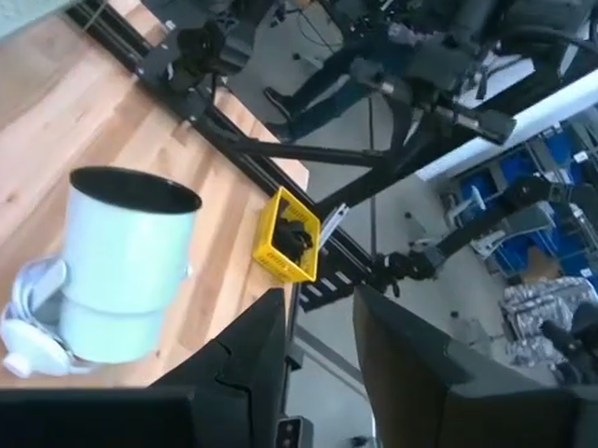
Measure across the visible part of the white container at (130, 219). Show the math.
Actual size ≈ 17.2 cm
Edge pixels: (116, 362), (137, 172)
Size in pixels = √((137 - 116)² + (362 - 172)²) = 191 px
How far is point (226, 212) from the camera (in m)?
0.686
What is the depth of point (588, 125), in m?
4.484
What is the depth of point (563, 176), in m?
4.442
